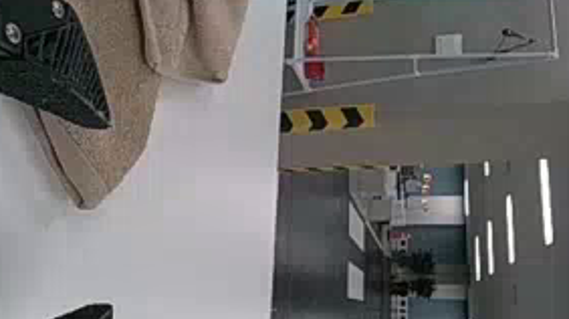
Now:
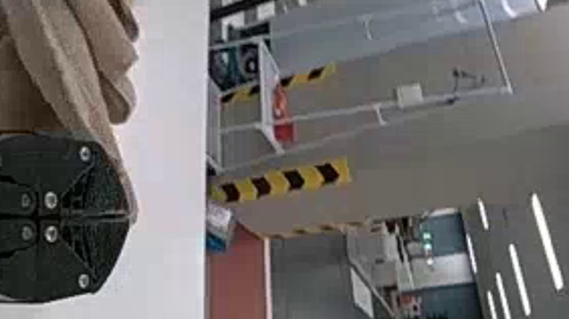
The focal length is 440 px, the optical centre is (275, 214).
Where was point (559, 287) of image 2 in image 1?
[549, 243]
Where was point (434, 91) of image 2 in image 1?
[476, 48]
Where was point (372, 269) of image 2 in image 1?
[369, 204]
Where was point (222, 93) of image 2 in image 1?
hidden
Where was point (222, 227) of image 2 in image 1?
hidden
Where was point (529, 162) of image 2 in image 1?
[555, 131]
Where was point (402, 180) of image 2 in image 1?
[425, 133]
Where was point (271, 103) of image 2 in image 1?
[303, 38]
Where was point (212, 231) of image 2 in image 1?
hidden
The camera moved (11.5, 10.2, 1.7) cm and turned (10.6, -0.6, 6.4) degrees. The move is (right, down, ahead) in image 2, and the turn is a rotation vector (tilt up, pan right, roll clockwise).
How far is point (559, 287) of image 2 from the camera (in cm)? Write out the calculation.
Same point in image 1: (549, 243)
Lens distortion: small
Corrected for the turn = (549, 243) rotated by (-10.6, 0.6, -6.4) degrees = (568, 295)
Parallax in x = 568 - 559 = 9 px, too small to triangulate
Estimated depth ≈ 553.4 cm
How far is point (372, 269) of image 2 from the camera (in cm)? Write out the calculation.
Same point in image 1: (369, 204)
Lens distortion: small
Corrected for the turn = (369, 204) rotated by (-10.6, 0.6, -6.4) degrees = (378, 275)
Parallax in x = 378 - 372 = 6 px, too small to triangulate
Estimated depth ≈ 831.6 cm
